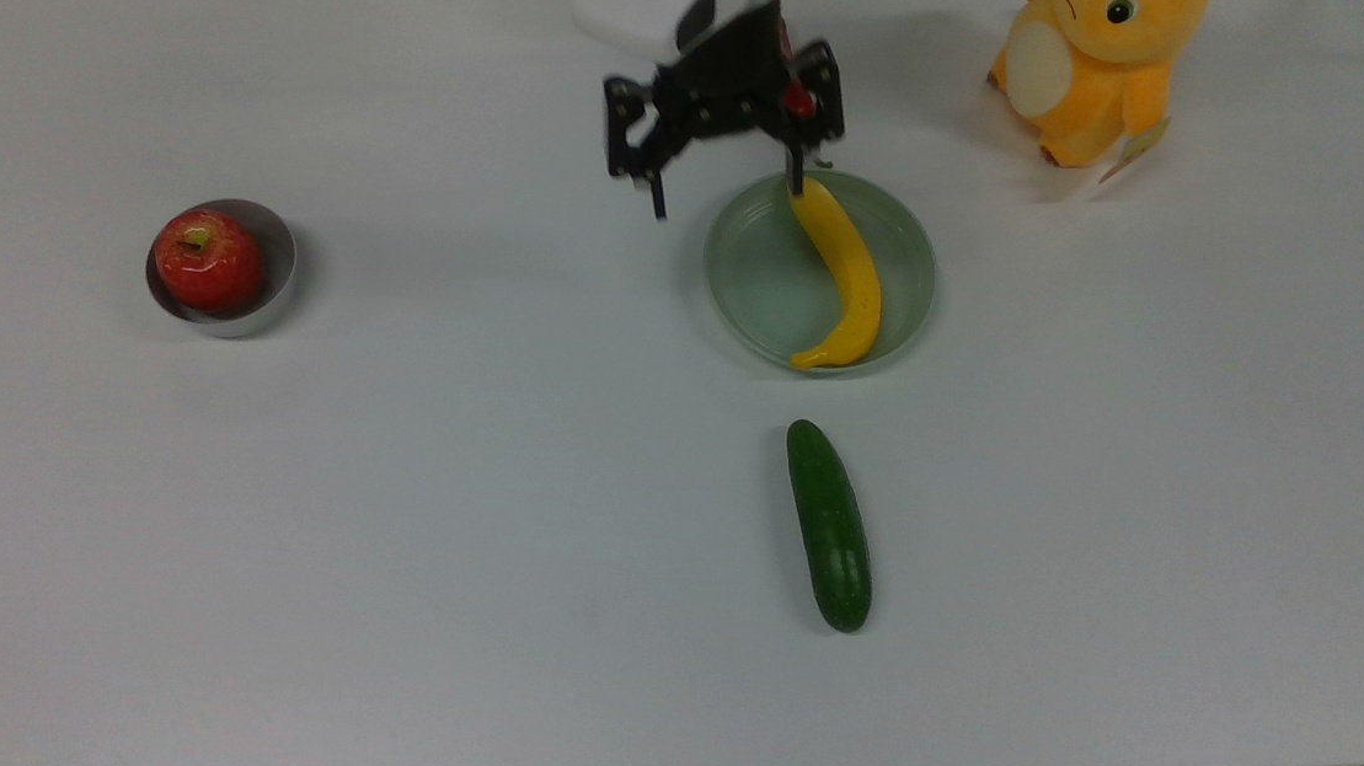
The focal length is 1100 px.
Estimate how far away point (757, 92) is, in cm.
66.3
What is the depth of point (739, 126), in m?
0.681
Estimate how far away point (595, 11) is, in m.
0.559
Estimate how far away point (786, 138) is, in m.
0.692
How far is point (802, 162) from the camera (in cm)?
71.7
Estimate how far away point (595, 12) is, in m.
0.559
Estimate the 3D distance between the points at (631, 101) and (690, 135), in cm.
4.2
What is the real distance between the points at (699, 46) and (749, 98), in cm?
6.4
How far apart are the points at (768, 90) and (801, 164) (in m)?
0.071
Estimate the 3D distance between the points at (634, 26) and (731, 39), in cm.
7.5
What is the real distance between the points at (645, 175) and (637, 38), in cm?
15.5
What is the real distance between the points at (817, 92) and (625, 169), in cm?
12.8
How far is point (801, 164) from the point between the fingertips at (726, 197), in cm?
5.6
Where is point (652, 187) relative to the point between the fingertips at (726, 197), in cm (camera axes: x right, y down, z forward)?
-5.0, -0.3, -2.5
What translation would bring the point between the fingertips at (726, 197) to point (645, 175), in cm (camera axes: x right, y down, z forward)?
-5.5, -0.8, -4.1
